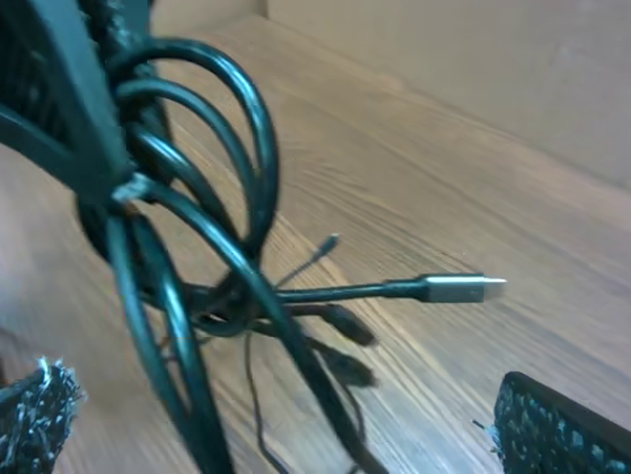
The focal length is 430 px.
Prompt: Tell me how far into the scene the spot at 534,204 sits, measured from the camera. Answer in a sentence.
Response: From the lens, the spot at 534,204 is about 565 mm away.

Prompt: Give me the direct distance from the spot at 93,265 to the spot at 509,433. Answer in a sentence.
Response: The 3D distance between the spot at 93,265 and the spot at 509,433 comes to 511 mm.

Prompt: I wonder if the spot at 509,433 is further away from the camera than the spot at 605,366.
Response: No.

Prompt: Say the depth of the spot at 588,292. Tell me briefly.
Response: The depth at the spot at 588,292 is 471 mm.

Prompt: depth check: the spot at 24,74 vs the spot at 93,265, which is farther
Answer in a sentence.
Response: Of the spot at 24,74 and the spot at 93,265, the one with the larger depth is the spot at 93,265.

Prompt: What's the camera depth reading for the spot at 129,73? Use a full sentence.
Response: The distance between the camera and the spot at 129,73 comes out to 102 mm.

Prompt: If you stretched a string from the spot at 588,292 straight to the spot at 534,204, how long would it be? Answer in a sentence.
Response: The distance of the spot at 588,292 from the spot at 534,204 is about 138 mm.

